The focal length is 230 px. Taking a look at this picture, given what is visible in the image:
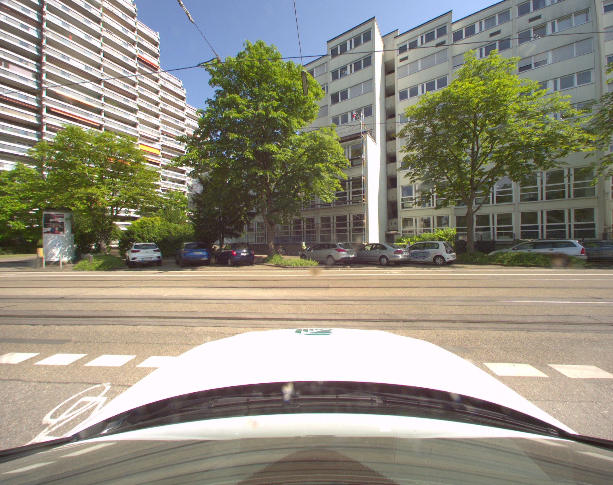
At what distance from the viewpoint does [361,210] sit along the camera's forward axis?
73.4 feet

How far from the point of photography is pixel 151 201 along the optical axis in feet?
61.2

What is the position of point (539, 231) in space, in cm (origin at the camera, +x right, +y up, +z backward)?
(2211, 90, -2214)

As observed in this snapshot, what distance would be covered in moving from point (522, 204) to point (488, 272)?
18.9 meters

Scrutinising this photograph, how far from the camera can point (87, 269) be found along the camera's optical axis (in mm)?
14075

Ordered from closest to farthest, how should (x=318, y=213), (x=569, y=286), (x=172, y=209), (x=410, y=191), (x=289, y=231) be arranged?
(x=569, y=286), (x=318, y=213), (x=289, y=231), (x=410, y=191), (x=172, y=209)

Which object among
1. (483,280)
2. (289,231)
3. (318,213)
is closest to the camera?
(483,280)

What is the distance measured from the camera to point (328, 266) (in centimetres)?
1288

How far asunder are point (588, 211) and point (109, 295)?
3572 centimetres

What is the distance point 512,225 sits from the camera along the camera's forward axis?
23332 mm

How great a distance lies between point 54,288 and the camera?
8.07m

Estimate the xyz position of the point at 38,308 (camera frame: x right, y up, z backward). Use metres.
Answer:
(-6.41, -1.55, -5.40)

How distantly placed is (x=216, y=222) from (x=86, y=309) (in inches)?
603

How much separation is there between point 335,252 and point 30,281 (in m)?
14.4

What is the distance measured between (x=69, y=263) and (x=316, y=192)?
1938 cm

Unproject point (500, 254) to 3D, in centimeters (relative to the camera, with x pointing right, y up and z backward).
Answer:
(1132, -77, -1372)

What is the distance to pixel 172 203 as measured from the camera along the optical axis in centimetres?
4900

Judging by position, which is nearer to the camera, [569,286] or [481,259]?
[569,286]

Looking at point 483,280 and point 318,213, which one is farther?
point 318,213

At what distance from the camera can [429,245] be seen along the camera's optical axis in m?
14.0

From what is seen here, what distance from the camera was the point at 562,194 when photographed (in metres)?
21.7

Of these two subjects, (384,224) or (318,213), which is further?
(384,224)

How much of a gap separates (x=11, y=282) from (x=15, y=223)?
30902 millimetres
